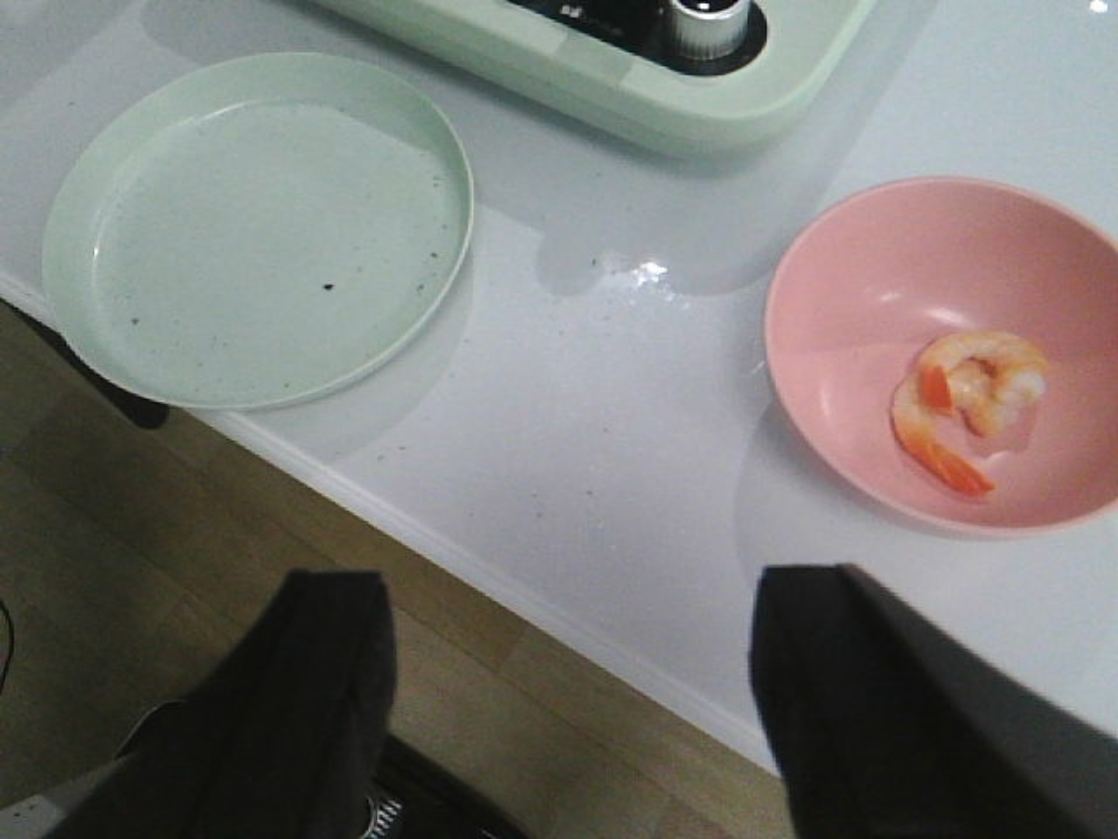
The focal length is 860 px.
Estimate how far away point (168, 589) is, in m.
1.145
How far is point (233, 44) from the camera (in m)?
0.448
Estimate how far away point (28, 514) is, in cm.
120.3
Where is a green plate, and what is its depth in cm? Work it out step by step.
Pixel: (257, 235)
Edge pixels: (50, 302), (467, 162)
Apparent size = √((467 - 50)² + (302 - 162)²) = 440 px
Real size ≈ 18.4 cm
Distance from the camera = focal length × real size / apparent size = 860 × 18.4 / 440 = 36.0 cm
